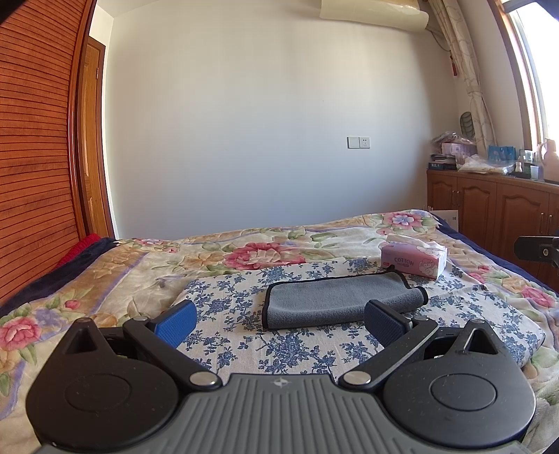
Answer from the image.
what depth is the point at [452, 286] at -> 48.5 centimetres.
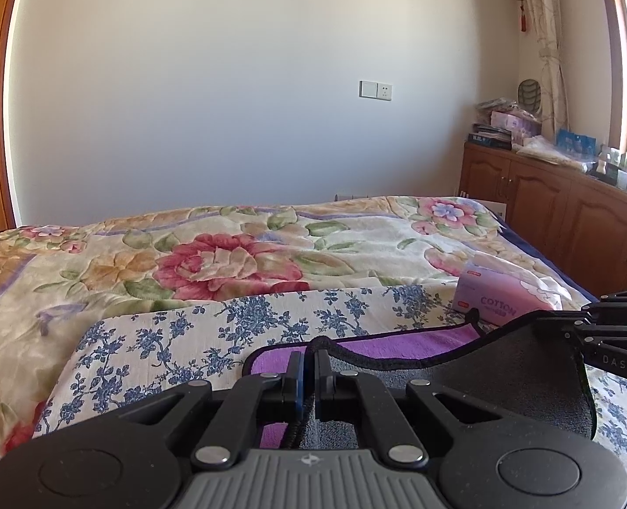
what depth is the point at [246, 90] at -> 136.6 centimetres.
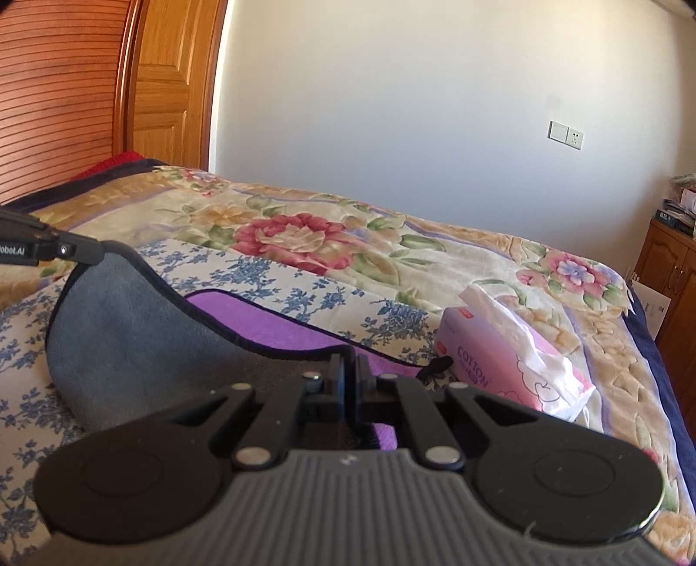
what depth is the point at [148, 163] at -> 86.4 centimetres.
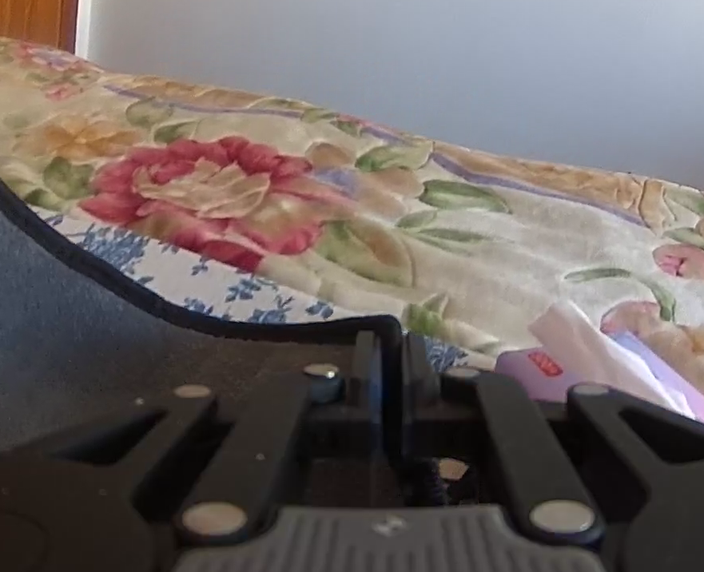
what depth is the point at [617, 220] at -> 61.5 centimetres.
